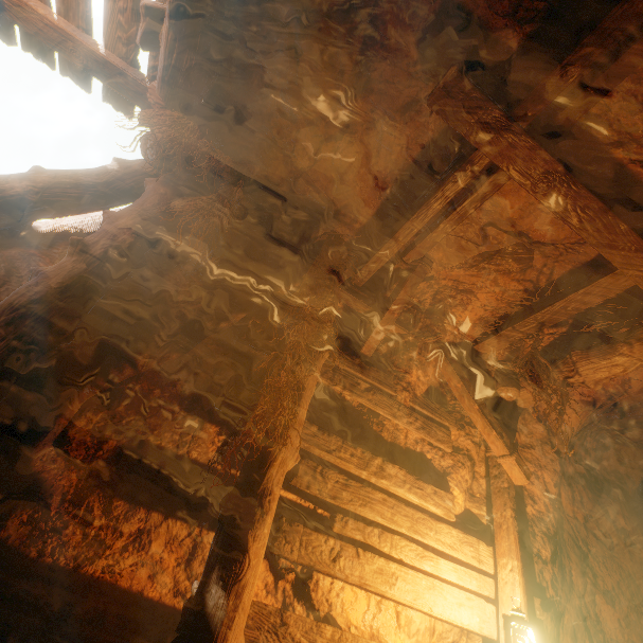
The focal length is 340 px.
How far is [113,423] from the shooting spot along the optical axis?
8.74 ft

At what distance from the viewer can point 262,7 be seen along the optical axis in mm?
2663

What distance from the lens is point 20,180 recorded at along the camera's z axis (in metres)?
2.77

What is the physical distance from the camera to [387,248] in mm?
3627

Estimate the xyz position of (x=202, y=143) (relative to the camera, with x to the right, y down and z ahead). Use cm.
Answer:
(-108, -162, 309)

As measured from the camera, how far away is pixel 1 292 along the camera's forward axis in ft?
8.33

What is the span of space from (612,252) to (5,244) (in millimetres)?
5244

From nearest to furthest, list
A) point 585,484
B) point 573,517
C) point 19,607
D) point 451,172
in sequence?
point 19,607 → point 451,172 → point 573,517 → point 585,484

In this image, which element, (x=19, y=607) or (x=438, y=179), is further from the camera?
(x=438, y=179)

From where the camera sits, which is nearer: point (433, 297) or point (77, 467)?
point (77, 467)

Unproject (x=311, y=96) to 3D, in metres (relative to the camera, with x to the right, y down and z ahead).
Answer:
(-0.08, -1.99, 3.02)

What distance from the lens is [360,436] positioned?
3603mm

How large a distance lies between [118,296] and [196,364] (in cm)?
92

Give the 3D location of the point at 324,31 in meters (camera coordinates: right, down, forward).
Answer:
(0.02, -2.28, 2.68)

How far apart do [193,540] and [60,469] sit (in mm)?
1098

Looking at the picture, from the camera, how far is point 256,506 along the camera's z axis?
222cm

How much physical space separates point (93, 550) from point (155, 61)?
167 inches

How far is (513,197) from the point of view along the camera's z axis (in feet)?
10.8

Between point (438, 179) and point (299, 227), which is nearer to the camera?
point (438, 179)

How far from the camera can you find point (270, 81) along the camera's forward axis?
300 centimetres

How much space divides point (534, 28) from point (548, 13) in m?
0.10

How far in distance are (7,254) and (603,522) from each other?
25.9ft

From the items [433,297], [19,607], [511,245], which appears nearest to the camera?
[19,607]
